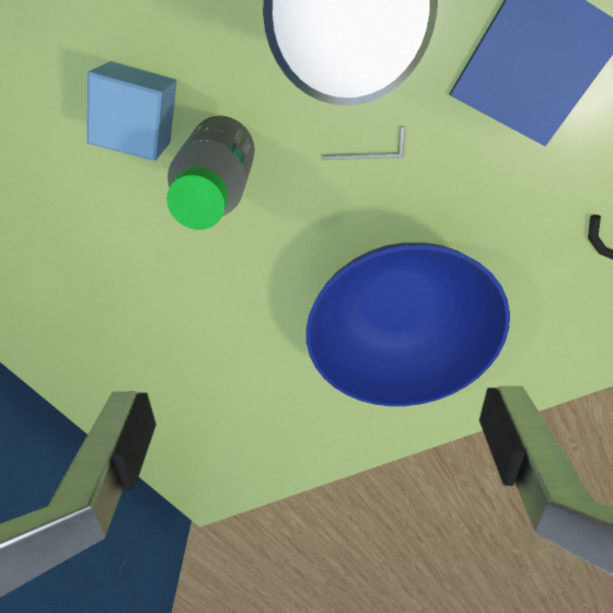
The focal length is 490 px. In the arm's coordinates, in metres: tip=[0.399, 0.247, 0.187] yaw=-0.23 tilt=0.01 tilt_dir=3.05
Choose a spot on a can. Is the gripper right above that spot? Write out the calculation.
Can: at (348, 45)
Where the gripper would land: (313, 107)
Gap right in the picture ≈ 0.013 m
Gap up in the picture ≈ 0.048 m
Picture right, in the arm's axes = (cos(yaw), sin(yaw)) = (cos(-0.23), sin(-0.23)) = (0.974, -0.228)
Picture up, in the arm's axes = (-sin(yaw), cos(yaw)) = (0.228, 0.974)
Move = gap right × picture right + gap up × picture up = 0.013 × (0.974, -0.228) + 0.048 × (0.228, 0.974) = (0.024, 0.044) m
Goal = tip + move = (0.399, 0.247) + (0.024, 0.044) = (0.423, 0.291) m
Distance to move = √(0.024² + 0.044²) = 0.050 m
Lined up (within 0.02 m)? 0.050 ≥ 0.02, so no
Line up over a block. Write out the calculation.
Block: at (129, 110)
Where the gripper would land: (313, 107)
Gap right in the picture ≈ -0.105 m
Gap up in the picture ≈ 0.009 m
Picture right, in the arm's axes = (cos(yaw), sin(yaw)) = (cos(-0.23), sin(-0.23)) = (0.974, -0.228)
Picture up, in the arm's axes = (-sin(yaw), cos(yaw)) = (0.228, 0.974)
Move = gap right × picture right + gap up × picture up = -0.105 × (0.974, -0.228) + 0.009 × (0.228, 0.974) = (-0.100, 0.033) m
Goal = tip + move = (0.399, 0.247) + (-0.100, 0.033) = (0.299, 0.280) m
Distance to move = √((-0.100)² + 0.033²) = 0.105 m
Already lined up (within 0.02 m)? 0.105 ≥ 0.02, so no
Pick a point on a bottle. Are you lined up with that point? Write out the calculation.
Bottle: at (209, 172)
Where the gripper would land: (313, 107)
Gap right in the picture ≈ -0.055 m
Gap up in the picture ≈ -0.013 m
Picture right, in the arm's axes = (cos(yaw), sin(yaw)) = (cos(-0.23), sin(-0.23)) = (0.974, -0.228)
Picture up, in the arm's axes = (-sin(yaw), cos(yaw)) = (0.228, 0.974)
Move = gap right × picture right + gap up × picture up = -0.055 × (0.974, -0.228) + (-0.013) × (0.228, 0.974) = (-0.057, 0.000) m
Goal = tip + move = (0.399, 0.247) + (-0.057, 0.000) = (0.342, 0.247) m
Distance to move = √((-0.057)² + 0.000²) = 0.057 m
Lined up (within 0.02 m)? 0.057 ≥ 0.02, so no
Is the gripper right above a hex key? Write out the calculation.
Hex key: at (372, 155)
Where the gripper would land: (313, 107)
Gap right in the picture ≈ 0.039 m
Gap up in the picture ≈ -0.032 m
Picture right, in the arm's axes = (cos(yaw), sin(yaw)) = (cos(-0.23), sin(-0.23)) = (0.974, -0.228)
Picture up, in the arm's axes = (-sin(yaw), cos(yaw)) = (0.228, 0.974)
Move = gap right × picture right + gap up × picture up = 0.039 × (0.974, -0.228) + (-0.032) × (0.228, 0.974) = (0.031, -0.040) m
Goal = tip + move = (0.399, 0.247) + (0.031, -0.040) = (0.430, 0.207) m
Distance to move = √(0.031² + (-0.040)²) = 0.051 m
Lined up (within 0.02 m)? 0.051 ≥ 0.02, so no
